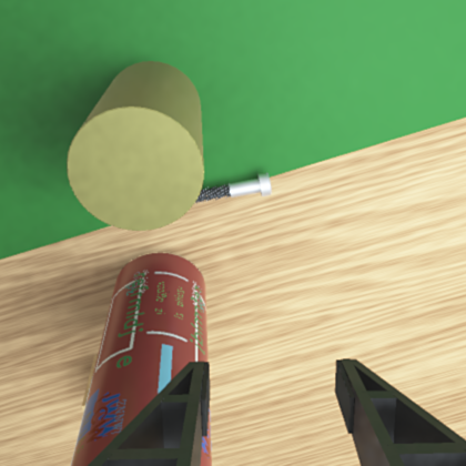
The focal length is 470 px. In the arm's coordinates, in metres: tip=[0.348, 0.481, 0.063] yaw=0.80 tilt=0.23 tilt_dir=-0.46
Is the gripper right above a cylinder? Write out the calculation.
Cylinder: pixel (140, 150)
Where the gripper would land: (237, 190)
Gap right in the image ≈ -0.039 m
Gap up in the image ≈ 0.056 m
Image right, in the arm's axes = (cos(yaw), sin(yaw)) = (cos(0.80), sin(0.80)) = (0.697, 0.717)
Image up, in the arm's axes = (-sin(yaw), cos(yaw)) = (-0.717, 0.697)
Move = gap right · image right + gap up · image up = -0.039 · (0.697, 0.717) + 0.056 · (-0.717, 0.697) = (-0.067, 0.011) m
New position = tip + move = (0.348, 0.481) + (-0.067, 0.011) = (0.281, 0.492) m
Length of the move = √((-0.067)² + 0.011²) = 0.068 m
Lined up (within 0.02 m)? 0.068 ≥ 0.02, so no
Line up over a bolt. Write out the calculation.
Bolt: pixel (237, 189)
Where the gripper would land: (237, 190)
Gap right in the image ≈ -0.001 m
Gap up in the image ≈ 0.006 m
Image right, in the arm's axes = (cos(yaw), sin(yaw)) = (cos(0.80), sin(0.80)) = (0.697, 0.717)
Image up, in the arm's axes = (-sin(yaw), cos(yaw)) = (-0.717, 0.697)
Move = gap right · image right + gap up · image up = -0.001 · (0.697, 0.717) + 0.006 · (-0.717, 0.697) = (-0.005, 0.003) m
New position = tip + move = (0.348, 0.481) + (-0.005, 0.003) = (0.343, 0.484) m
Length of the move = √((-0.005)² + 0.003²) = 0.006 m
Lined up before moving (within 0.02 m)? 0.006 < 0.02, so yes
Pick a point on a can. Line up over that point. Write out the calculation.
Can: pixel (144, 346)
Where the gripper would land: (237, 190)
Gap right in the image ≈ -0.047 m
Gap up in the image ≈ -0.035 m
Image right, in the arm's axes = (cos(yaw), sin(yaw)) = (cos(0.80), sin(0.80)) = (0.697, 0.717)
Image up, in the arm's axes = (-sin(yaw), cos(yaw)) = (-0.717, 0.697)
Move = gap right · image right + gap up · image up = -0.047 · (0.697, 0.717) + (-0.035) · (-0.717, 0.697) = (-0.008, -0.058) m
New position = tip + move = (0.348, 0.481) + (-0.008, -0.058) = (0.340, 0.423) m
Length of the move = √((-0.008)² + (-0.058)²) = 0.059 m
Lined up before moving (within 0.02 m)? 0.059 ≥ 0.02, so no
